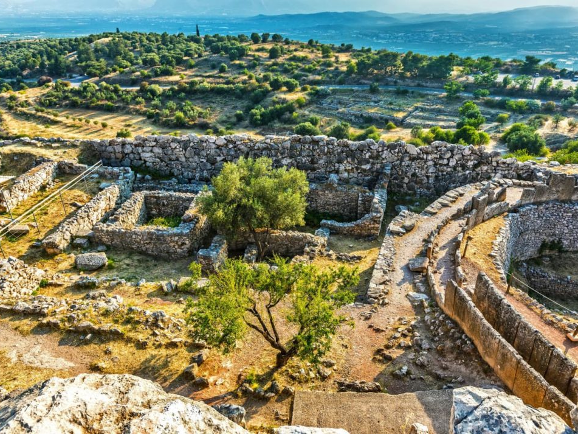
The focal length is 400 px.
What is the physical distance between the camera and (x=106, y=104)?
68384 mm

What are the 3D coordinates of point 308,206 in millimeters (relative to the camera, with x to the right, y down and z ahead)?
(929, -523, 19254)

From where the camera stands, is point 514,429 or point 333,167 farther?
point 333,167

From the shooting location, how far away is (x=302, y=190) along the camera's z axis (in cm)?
1688

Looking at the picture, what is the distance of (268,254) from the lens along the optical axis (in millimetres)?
16436

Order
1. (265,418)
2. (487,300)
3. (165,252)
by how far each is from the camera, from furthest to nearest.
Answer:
1. (165,252)
2. (487,300)
3. (265,418)

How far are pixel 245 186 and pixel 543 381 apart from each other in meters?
10.9

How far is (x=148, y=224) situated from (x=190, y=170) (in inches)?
176

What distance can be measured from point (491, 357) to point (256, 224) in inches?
355

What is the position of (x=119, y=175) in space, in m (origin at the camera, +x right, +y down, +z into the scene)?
(-8.16, -1.99, 19.54)

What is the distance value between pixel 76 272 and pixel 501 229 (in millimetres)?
15750

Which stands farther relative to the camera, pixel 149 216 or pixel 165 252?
pixel 149 216

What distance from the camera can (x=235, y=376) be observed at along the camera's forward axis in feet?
31.2

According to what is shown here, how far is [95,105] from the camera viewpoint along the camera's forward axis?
68.8m

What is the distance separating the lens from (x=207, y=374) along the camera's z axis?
949cm

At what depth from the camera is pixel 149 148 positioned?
20666 millimetres

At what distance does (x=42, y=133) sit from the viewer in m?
51.4

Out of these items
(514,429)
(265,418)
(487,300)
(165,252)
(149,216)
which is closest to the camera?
(514,429)

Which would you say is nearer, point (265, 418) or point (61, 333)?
point (265, 418)

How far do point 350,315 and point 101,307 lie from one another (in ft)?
22.6

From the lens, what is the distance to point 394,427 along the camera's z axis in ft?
24.3

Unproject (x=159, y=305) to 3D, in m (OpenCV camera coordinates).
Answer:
(-3.88, 2.64, 12.15)

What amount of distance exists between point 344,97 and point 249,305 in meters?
72.6
